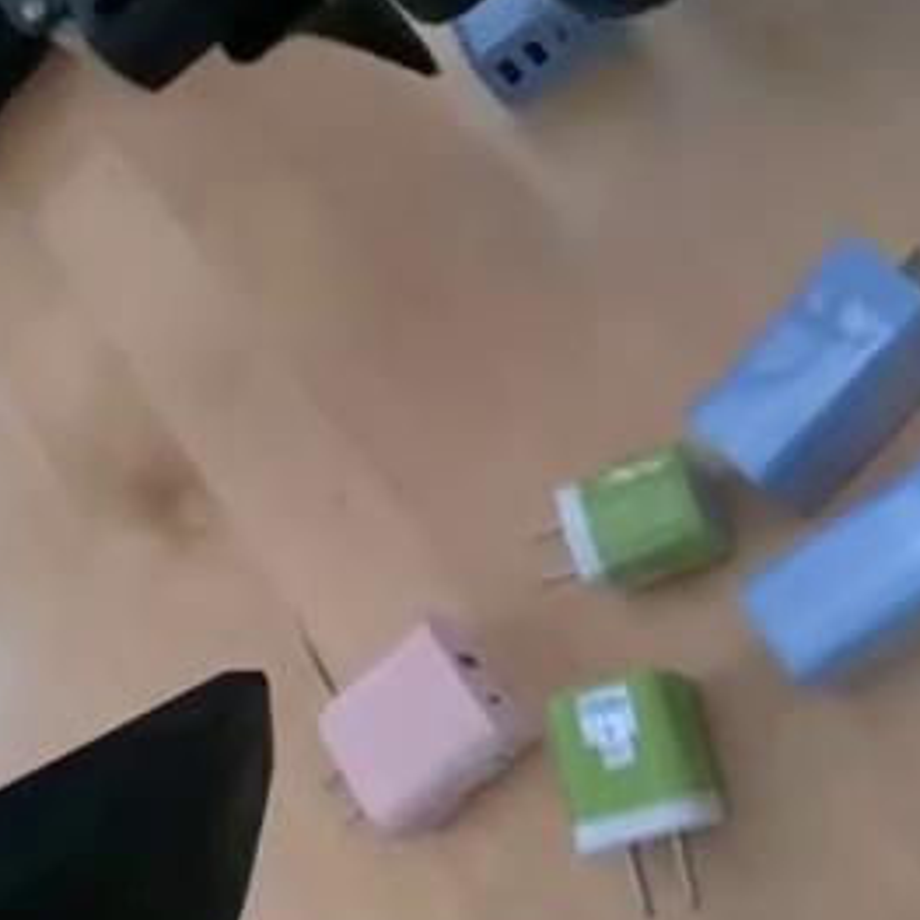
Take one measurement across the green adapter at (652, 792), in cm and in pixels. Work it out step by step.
Actual size ≈ 3.5 cm
Opposite edges: (572, 811), (716, 778)
Apparent size = √((716 − 572)² + (811 − 778)²) = 148 px
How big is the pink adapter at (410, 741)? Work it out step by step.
Actual size ≈ 4.8 cm
Opposite edges: (352, 792), (489, 673)
Apparent size = √((489 − 352)² + (792 − 673)²) = 181 px
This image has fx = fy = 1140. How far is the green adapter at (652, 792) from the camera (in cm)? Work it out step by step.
Depth = focal length × actual size ÷ apparent size = 1140 × 3.5 ÷ 148 = 27.0 cm
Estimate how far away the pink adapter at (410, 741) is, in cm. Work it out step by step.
Depth = focal length × actual size ÷ apparent size = 1140 × 4.8 ÷ 181 = 30.2 cm
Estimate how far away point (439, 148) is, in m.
0.364
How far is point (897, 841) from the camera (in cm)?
26.6
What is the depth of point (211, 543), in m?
0.372
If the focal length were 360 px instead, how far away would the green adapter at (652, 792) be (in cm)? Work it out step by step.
Depth = focal length × actual size ÷ apparent size = 360 × 3.5 ÷ 148 = 8.5 cm
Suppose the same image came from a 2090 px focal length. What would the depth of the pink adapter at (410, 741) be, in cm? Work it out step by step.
Depth = focal length × actual size ÷ apparent size = 2090 × 4.8 ÷ 181 = 55.4 cm
